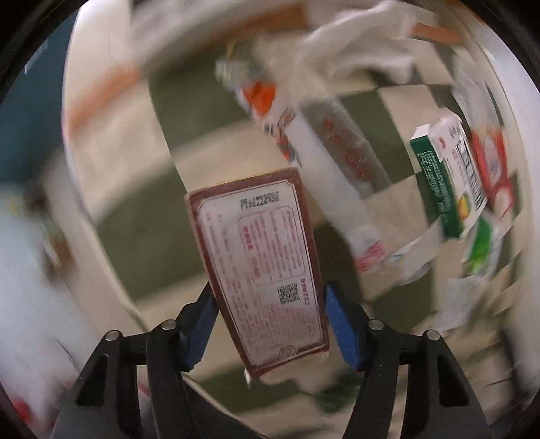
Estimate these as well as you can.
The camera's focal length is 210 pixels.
Judge whether the flat carton near column 260, row 267 lies more than 0.07 m away from the camera. (yes/no)
Yes.

Taking 0.075 m as the threshold, is the spot at column 104, row 220 beyond it from the camera? (yes/no)
Yes.

need distance the spot at column 280, row 337 to the flat carton near column 260, row 267
Answer in a sentence.
The straight-line distance between the spot at column 280, row 337 and the flat carton near column 260, row 267 is 0.044 m.

I wonder if the spot at column 345, row 332 is further away from the camera than the spot at column 290, row 268. (yes/no)
No.

Tell me how far into the scene the spot at column 280, row 337 sits, measured from the camera. Answer in a sentence.
Measured from the camera, the spot at column 280, row 337 is 0.104 m away.

How far are the spot at column 290, row 268 and the spot at column 257, row 227 from each other? Answer in a sentence.
distance from the spot at column 290, row 268 to the spot at column 257, row 227 is roughly 0.026 m

